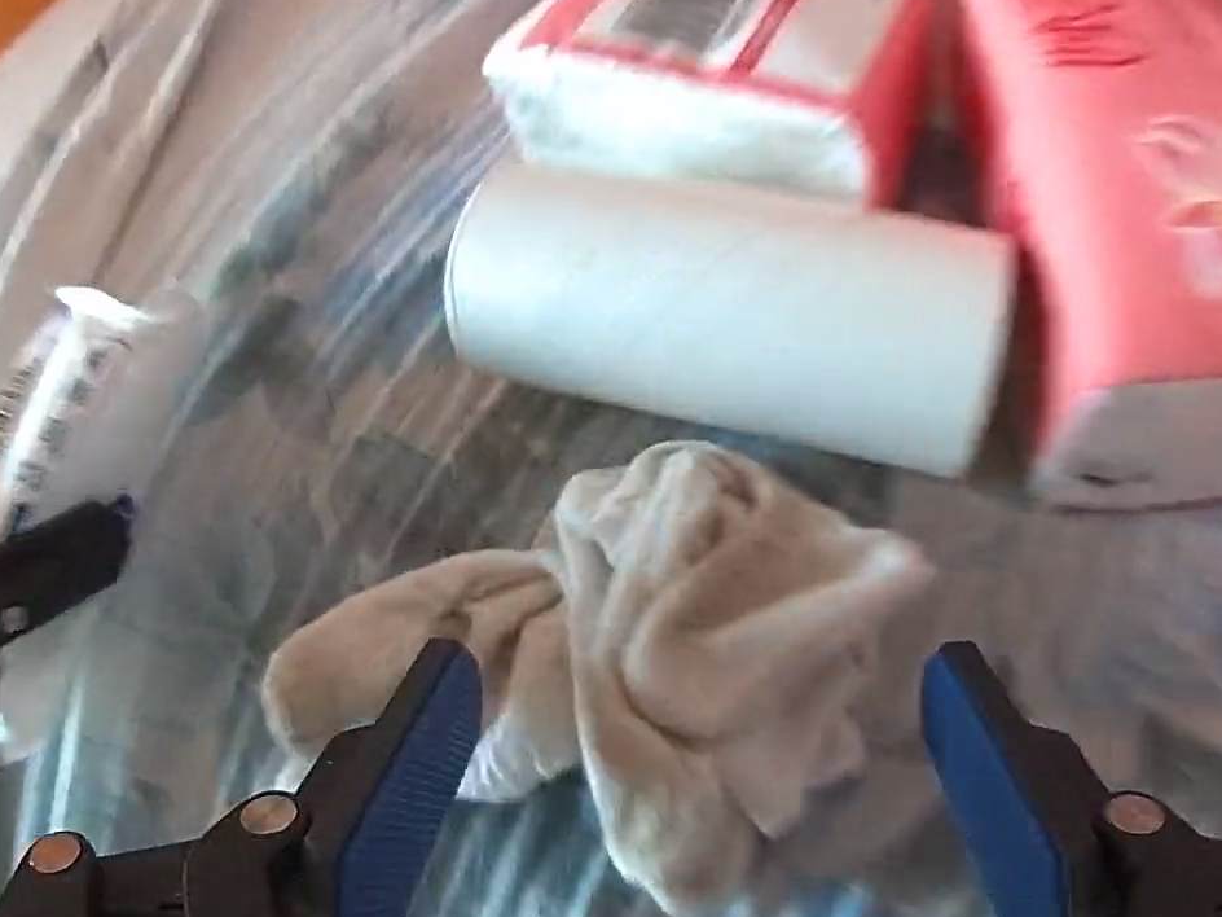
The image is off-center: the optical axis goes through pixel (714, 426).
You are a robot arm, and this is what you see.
Prompt: Relative to the camera, where is the cardboard tube? Axes are x right, y down, z forward; units are mm.
Response: (24, -17, 126)

